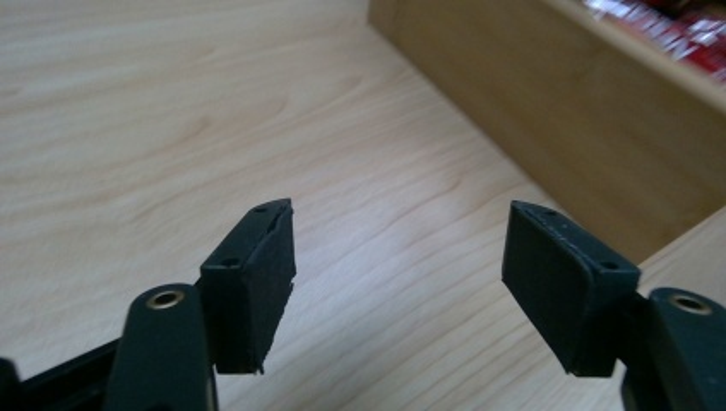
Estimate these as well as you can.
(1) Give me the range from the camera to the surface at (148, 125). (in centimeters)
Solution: 18.3 centimeters from the camera.
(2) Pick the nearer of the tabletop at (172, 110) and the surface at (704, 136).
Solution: Going with the surface at (704, 136).
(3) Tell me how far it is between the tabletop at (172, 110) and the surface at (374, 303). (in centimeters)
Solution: Best guess: 14.4 centimeters.
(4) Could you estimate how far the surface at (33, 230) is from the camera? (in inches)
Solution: The camera is 5.6 inches from the surface at (33, 230).
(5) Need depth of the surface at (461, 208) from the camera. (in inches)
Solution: The surface at (461, 208) sits about 7.0 inches away.
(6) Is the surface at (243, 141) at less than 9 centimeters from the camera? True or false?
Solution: false
